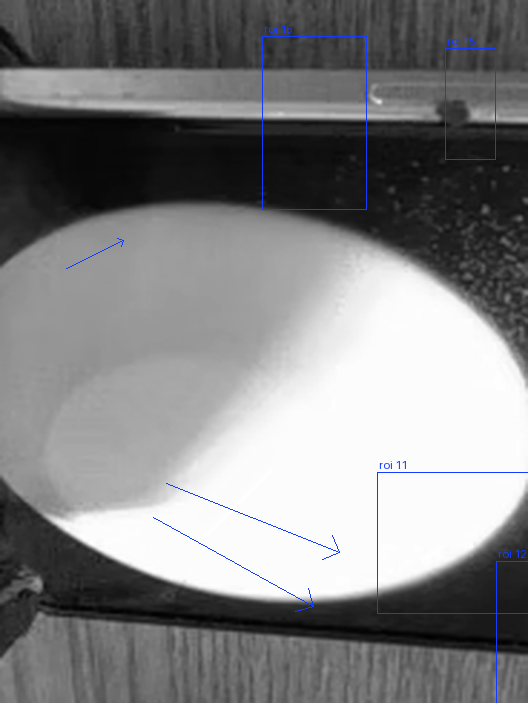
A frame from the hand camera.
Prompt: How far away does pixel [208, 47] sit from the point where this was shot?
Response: Approximately 9 cm

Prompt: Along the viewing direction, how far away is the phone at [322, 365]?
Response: Approximately 9 cm

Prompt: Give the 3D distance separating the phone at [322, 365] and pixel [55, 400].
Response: Approximately 3 cm

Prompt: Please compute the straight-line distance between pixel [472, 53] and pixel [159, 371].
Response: Approximately 4 cm

